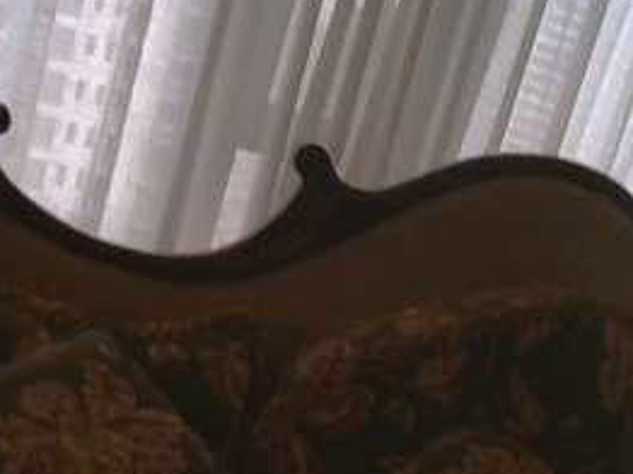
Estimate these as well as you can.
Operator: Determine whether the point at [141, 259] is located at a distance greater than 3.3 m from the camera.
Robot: No.
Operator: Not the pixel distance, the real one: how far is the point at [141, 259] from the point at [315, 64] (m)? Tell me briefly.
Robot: It's about 0.85 m.
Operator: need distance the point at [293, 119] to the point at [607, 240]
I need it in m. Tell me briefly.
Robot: 0.83 m or so.
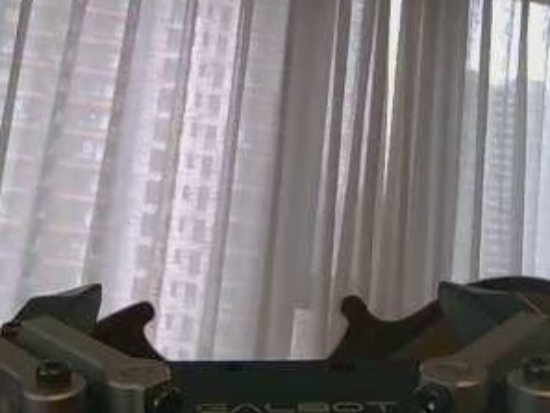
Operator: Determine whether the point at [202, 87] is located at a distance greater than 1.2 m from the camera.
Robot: Yes.
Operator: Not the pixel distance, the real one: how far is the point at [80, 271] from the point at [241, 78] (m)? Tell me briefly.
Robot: It's about 0.87 m.
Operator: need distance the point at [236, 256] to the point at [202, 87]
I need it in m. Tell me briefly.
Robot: 0.60 m or so.
